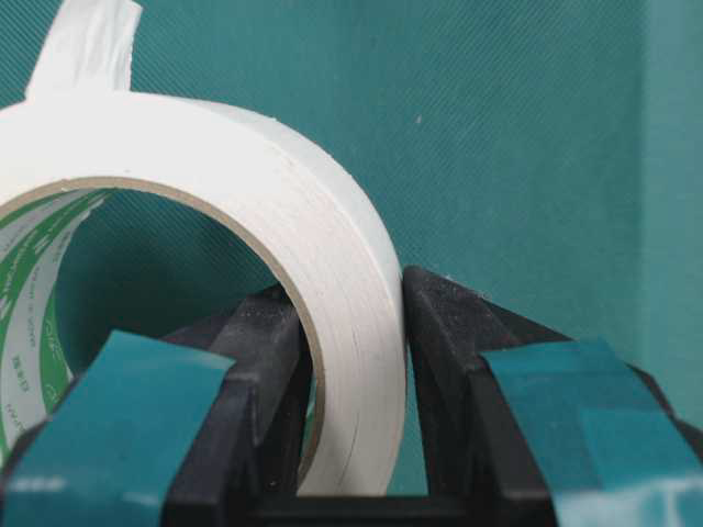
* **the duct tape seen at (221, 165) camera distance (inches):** 4.5
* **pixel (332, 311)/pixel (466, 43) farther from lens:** pixel (466, 43)
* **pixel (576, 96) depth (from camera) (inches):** 8.4
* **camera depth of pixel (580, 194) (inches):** 8.5
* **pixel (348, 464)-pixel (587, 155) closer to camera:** pixel (348, 464)
